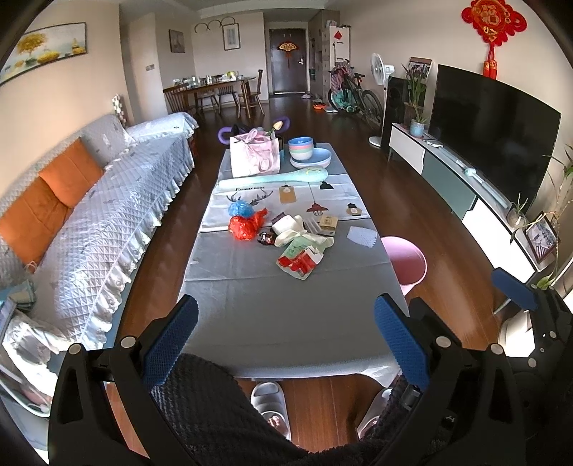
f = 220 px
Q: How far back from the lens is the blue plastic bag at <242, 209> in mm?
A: The camera is 695 millimeters from the blue plastic bag at <242, 209>.
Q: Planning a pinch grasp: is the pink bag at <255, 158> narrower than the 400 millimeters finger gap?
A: yes
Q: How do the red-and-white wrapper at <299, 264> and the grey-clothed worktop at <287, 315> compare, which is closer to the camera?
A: The grey-clothed worktop is closest.
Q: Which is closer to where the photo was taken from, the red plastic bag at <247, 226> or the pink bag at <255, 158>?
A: Closer: the red plastic bag
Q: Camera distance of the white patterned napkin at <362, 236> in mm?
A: 636 millimeters from the camera.
